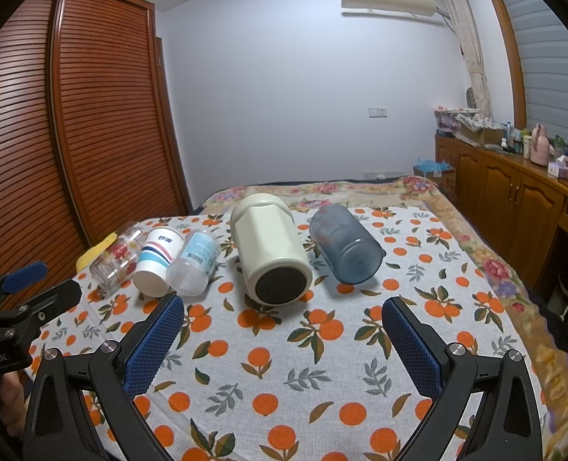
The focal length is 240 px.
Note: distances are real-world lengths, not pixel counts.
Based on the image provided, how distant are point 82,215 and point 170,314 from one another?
0.902 metres

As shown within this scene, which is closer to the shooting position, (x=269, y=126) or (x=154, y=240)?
(x=154, y=240)

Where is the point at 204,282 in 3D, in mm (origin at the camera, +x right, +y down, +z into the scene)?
(-95, 62, 271)

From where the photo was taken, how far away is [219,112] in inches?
78.31

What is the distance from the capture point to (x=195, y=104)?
1964 millimetres

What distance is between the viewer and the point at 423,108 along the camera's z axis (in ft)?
5.657

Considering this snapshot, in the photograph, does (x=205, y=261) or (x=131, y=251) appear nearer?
(x=205, y=261)

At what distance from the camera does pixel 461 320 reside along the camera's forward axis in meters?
0.188

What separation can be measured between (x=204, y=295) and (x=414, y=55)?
95.19 inches

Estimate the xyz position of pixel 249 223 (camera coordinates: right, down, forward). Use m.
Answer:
(-0.040, -0.008, 0.279)

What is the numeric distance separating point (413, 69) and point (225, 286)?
233.3cm

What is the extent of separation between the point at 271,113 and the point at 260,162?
0.476m

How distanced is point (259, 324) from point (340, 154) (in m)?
2.064

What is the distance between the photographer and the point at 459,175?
1496 mm

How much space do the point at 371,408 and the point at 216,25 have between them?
8.429ft

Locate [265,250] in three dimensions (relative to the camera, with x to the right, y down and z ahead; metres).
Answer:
(-0.018, 0.019, 0.235)

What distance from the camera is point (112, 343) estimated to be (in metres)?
0.064

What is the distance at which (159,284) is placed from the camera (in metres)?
0.268

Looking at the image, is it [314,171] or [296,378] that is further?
[314,171]

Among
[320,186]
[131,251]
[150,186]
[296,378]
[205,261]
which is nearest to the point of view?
[296,378]

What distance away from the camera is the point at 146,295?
28.8 centimetres

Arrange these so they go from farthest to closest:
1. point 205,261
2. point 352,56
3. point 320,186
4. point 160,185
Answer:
point 352,56, point 320,186, point 160,185, point 205,261

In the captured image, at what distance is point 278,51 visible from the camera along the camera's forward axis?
5.467 feet
